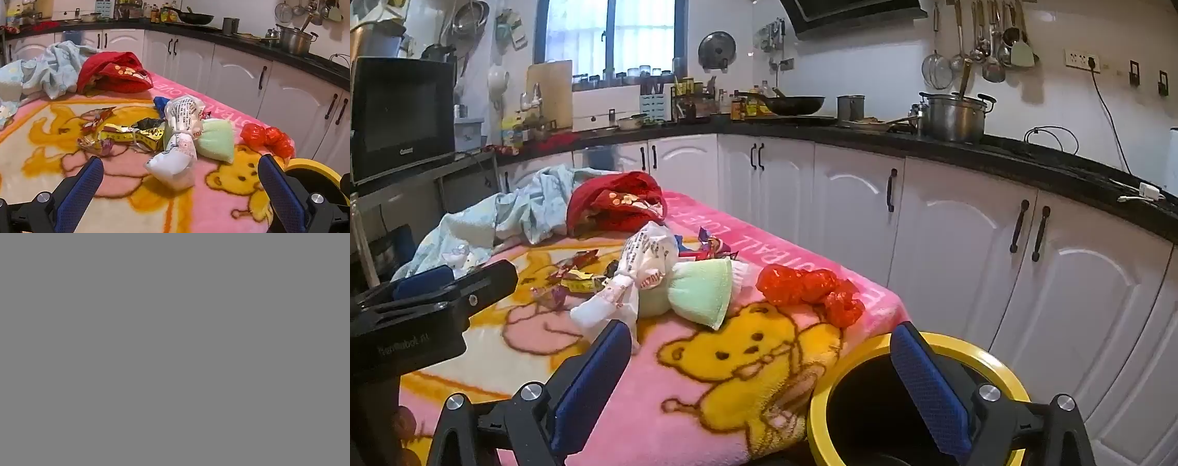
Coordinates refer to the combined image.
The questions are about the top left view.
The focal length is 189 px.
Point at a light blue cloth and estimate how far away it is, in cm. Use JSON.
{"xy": [25, 85], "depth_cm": 39.4}
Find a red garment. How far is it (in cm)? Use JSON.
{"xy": [117, 75], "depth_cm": 49.7}
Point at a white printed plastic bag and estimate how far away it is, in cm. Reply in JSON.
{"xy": [178, 151], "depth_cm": 25.1}
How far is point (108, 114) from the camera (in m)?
0.421
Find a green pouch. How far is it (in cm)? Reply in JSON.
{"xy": [216, 141], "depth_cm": 33.5}
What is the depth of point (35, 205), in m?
0.054
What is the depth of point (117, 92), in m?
0.557
